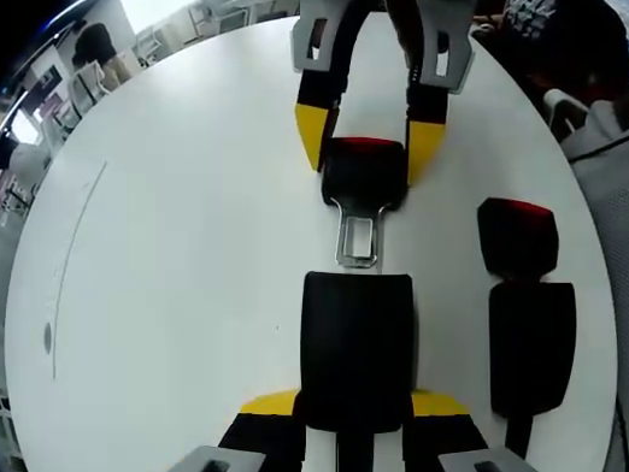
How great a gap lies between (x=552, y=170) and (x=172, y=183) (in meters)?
0.352

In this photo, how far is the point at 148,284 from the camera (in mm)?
162

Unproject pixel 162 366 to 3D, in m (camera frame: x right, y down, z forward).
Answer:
(-0.108, 0.083, 0.135)

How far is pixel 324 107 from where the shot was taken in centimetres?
13.8

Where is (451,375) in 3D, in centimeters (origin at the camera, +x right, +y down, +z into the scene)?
(7.4, 7.6, 11.0)

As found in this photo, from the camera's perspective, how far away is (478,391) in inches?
4.02

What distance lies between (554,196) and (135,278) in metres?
0.358

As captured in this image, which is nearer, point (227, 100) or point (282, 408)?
point (282, 408)

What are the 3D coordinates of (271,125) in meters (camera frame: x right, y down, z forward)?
(-0.040, -0.098, 0.211)

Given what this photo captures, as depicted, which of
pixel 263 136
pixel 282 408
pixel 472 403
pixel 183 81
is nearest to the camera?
pixel 282 408

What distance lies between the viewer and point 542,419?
0.081 m

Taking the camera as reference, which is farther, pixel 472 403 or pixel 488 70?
pixel 488 70

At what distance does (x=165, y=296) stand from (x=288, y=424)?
13.2 centimetres

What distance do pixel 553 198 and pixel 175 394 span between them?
0.331 m

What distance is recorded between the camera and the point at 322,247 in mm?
154

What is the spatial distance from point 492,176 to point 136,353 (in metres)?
0.303

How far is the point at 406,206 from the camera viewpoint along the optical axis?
0.158 metres

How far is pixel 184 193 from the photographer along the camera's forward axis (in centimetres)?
19.3

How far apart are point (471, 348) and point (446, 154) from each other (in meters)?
0.143

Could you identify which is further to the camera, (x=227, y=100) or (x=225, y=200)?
(x=227, y=100)

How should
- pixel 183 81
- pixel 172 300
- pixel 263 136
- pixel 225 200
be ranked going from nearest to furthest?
pixel 172 300 < pixel 225 200 < pixel 263 136 < pixel 183 81

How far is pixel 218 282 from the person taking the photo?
0.154 m

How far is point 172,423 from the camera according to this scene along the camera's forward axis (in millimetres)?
117
